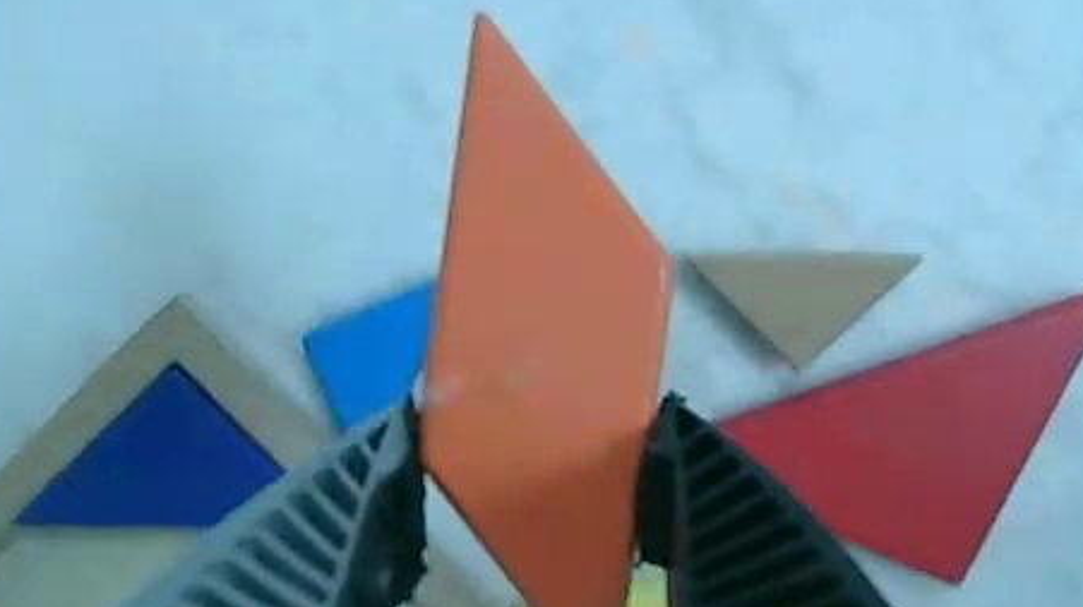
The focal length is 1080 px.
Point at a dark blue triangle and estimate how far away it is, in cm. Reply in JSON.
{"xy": [157, 457], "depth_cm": 22.3}
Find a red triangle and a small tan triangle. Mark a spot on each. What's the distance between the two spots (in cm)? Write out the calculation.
Red triangle: at (925, 435), depth ≈ 22.2 cm
Small tan triangle: at (793, 293), depth ≈ 21.9 cm
Offset across the image ≈ 4.0 cm
Depth offset = 22.2 - 21.9 = 0.3 cm
Straight-line distance = √(offset across the image² + depth offset²) = √(4.0² + 0.3²) = 4.0 cm
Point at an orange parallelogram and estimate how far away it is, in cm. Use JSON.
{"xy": [541, 281], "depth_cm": 11.8}
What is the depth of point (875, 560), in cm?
23.2
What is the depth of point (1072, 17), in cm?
22.1
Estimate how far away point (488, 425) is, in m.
0.117
